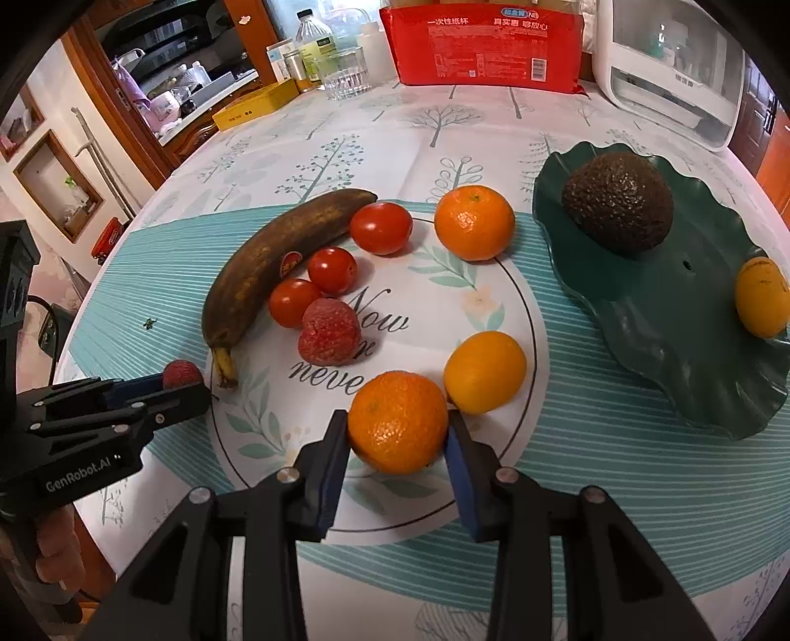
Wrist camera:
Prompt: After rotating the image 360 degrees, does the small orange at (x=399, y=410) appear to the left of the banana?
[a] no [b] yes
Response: [a]

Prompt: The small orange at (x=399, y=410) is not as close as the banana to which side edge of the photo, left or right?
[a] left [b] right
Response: [a]

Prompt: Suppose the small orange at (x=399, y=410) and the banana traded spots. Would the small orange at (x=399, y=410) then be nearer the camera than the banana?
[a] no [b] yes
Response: [a]

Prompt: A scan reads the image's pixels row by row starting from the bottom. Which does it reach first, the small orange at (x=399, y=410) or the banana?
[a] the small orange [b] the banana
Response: [a]

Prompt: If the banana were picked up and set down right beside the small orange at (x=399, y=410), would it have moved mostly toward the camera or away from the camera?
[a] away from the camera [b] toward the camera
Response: [b]

